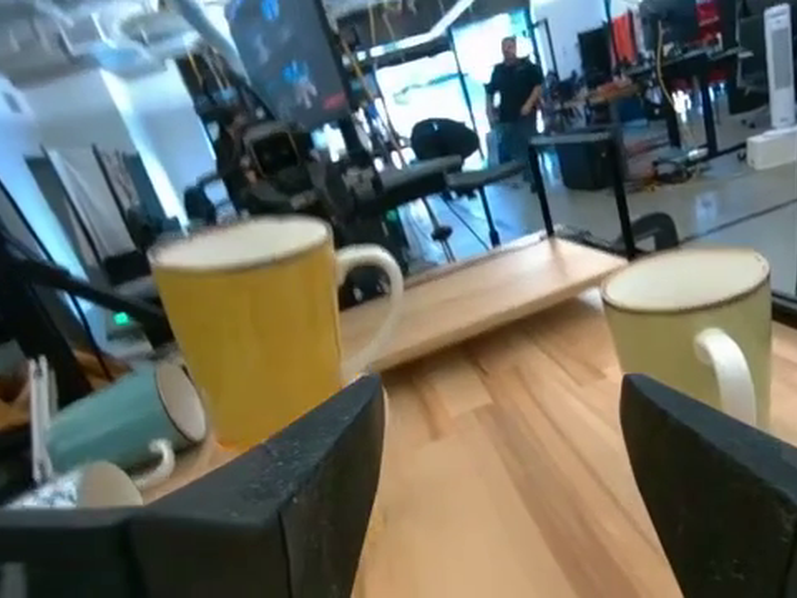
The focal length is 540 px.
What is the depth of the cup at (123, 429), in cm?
53.5
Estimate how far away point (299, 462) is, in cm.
6.8
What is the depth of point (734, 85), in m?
4.487
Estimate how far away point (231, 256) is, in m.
0.270
